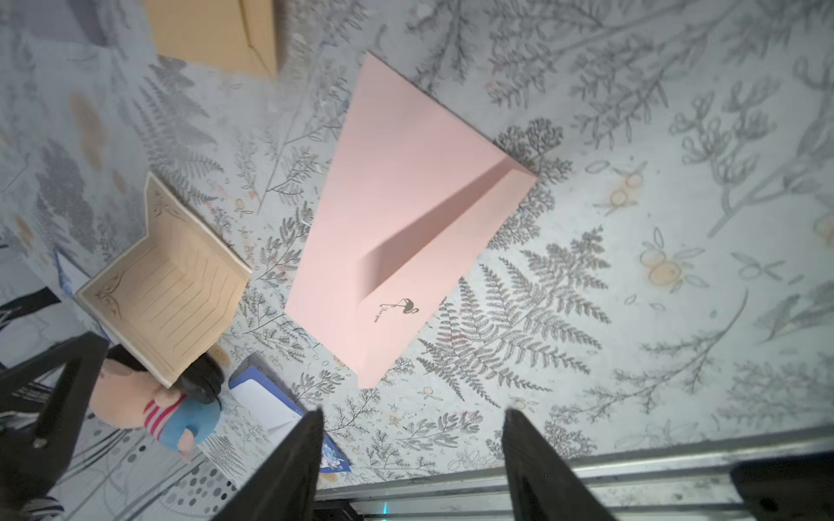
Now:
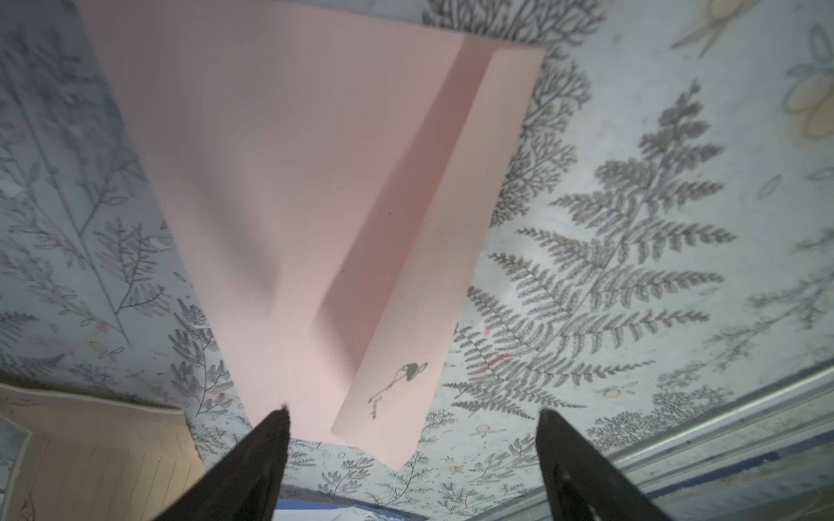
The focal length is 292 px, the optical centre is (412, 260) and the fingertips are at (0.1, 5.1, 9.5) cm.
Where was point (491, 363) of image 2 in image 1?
[454, 337]
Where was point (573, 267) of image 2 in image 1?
[521, 295]
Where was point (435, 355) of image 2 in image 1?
[425, 309]
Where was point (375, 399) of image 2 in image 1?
[382, 307]
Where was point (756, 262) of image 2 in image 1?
[620, 345]
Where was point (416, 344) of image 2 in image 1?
[418, 289]
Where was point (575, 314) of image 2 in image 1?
[513, 328]
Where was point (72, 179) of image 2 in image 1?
[303, 120]
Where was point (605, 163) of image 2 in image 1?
[552, 243]
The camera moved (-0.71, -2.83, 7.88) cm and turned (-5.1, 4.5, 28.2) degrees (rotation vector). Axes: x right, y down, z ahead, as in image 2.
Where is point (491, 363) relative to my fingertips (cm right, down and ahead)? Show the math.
In image 1: (454, 337)
Lens distortion: small
Without the rotation = (454, 337) rotated by (5.1, -4.5, -28.2) degrees = (455, 287)
Disparity in y = 287 - 363 = -76 px
Pixels from centre = 287 - 260 = 27 px
Depth = (focal length × move down - pixels from centre × move ahead) / disparity = (292 × (-2.83) - 27 × 7.88) / (-76) = (-826.36 - 212.76) / (-76) = -1039.12 / (-76) = 13.7 cm
Right of the camera ≈ 3.7 cm
Down from the camera ≈ 4.5 cm
From the fingertips = (right, down, depth) - fingertips = (3.7, 4.5, 13.7) - (0.1, 5.1, 9.5) = (3.6, -0.6, 4.2) cm
Would the fingertips close on that exact spot? no
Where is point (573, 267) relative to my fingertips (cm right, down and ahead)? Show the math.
In image 1: (521, 295)
Lens distortion: small
Without the rotation = (521, 295) rotated by (5.1, -4.5, -28.2) degrees = (494, 221)
Disparity in x = 494 - 573 = -79 px
Pixels from centre = 494 - 412 = 82 px
Depth = (focal length × move right - pixels from centre × move ahead) / disparity = (292 × (-0.71) - 82 × 7.88) / (-79) = (-207.32 - 646.16) / (-79) = -853.48 / (-79) = 10.8 cm
Right of the camera = (x - centre x) × depth / focal length = (573 - 412) × 10.8 / 292 = 6.0 cm
Down from the camera = (y - centre y) × depth / focal length = (267 - 260) × 10.8 / 292 = 0.3 cm
From the fingertips = (right, down, depth) - fingertips = (6.0, 0.3, 10.8) - (0.1, 5.1, 9.5) = (5.9, -4.8, 1.3) cm
Would the fingertips close on that exact spot? no
